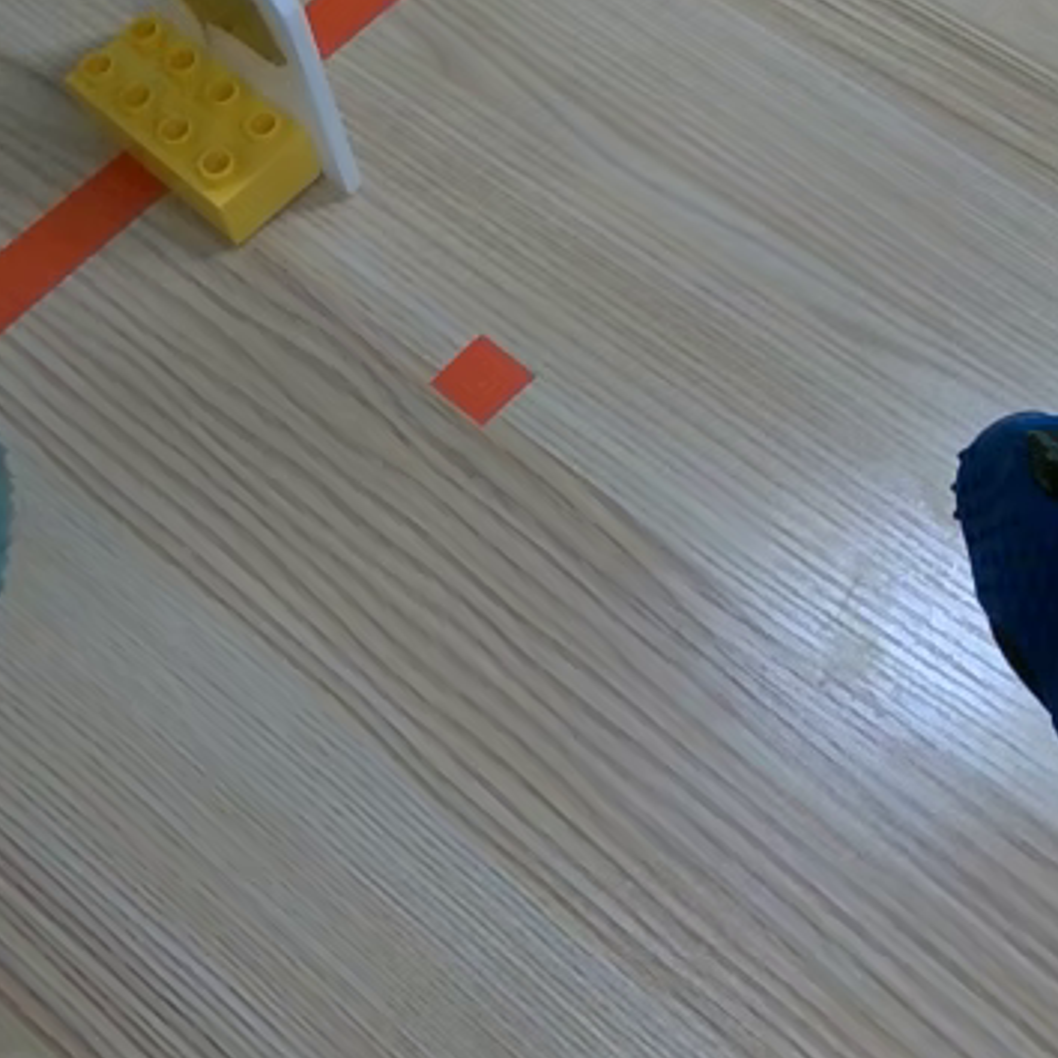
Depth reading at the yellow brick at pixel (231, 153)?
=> 30.2 cm
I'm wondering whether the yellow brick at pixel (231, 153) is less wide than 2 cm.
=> no
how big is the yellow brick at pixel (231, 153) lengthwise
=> 6.6 cm
